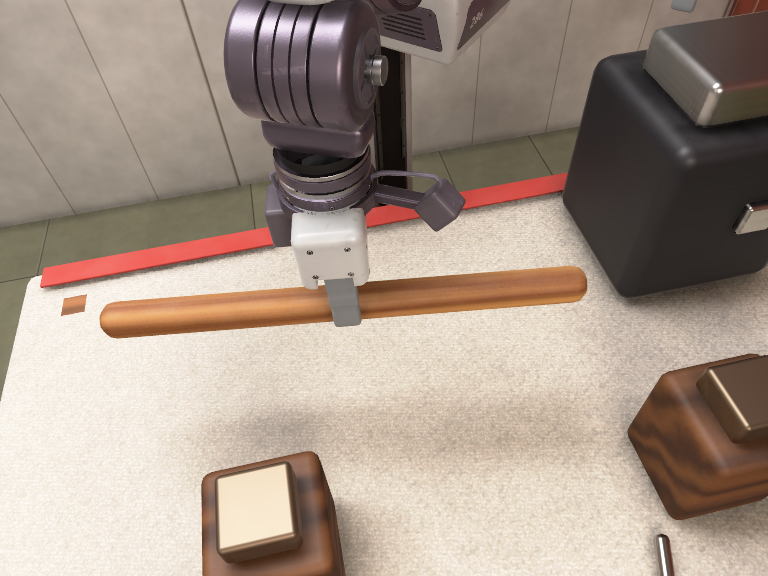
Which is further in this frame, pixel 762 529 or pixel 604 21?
pixel 604 21

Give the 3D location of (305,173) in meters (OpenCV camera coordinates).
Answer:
(-0.049, -0.071, 0.359)

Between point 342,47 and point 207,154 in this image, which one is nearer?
point 342,47

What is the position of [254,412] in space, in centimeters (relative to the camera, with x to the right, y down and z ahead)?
(-14.5, 14.0, 65.1)

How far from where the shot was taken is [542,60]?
1.90m

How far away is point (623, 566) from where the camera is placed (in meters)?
0.53

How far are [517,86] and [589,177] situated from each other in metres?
1.36

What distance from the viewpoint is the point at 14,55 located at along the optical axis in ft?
5.08

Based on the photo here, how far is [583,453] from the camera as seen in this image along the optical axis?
603 mm

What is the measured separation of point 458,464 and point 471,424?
4.8 centimetres

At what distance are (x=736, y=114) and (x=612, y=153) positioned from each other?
13.3 centimetres

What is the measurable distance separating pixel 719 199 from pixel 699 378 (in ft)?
0.68

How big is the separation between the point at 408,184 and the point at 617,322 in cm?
66.9

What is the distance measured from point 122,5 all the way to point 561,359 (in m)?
1.47

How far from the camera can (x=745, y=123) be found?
1.861ft

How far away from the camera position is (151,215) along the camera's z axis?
1.95 meters

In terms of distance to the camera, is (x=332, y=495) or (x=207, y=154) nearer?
(x=332, y=495)

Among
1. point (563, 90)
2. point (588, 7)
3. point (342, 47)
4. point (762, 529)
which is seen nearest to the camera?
point (342, 47)

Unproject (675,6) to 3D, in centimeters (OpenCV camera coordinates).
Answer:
(31.0, -29.9, 61.8)

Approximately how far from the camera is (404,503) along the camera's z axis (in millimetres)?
580

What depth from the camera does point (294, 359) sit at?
693 mm

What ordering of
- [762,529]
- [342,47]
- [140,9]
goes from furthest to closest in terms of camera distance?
[140,9] → [762,529] → [342,47]

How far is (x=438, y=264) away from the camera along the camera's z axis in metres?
0.78
